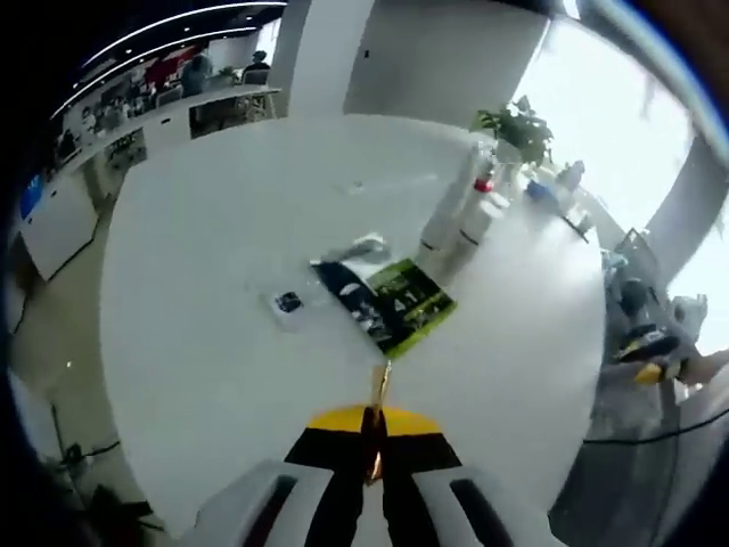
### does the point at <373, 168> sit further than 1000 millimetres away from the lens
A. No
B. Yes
A. No

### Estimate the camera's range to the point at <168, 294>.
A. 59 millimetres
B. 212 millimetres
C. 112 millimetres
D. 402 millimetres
B. 212 millimetres

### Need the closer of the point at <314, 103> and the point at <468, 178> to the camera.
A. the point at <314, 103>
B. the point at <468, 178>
B. the point at <468, 178>

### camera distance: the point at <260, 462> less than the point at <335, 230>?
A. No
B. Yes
B. Yes

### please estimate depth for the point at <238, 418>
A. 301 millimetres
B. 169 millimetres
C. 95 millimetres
B. 169 millimetres

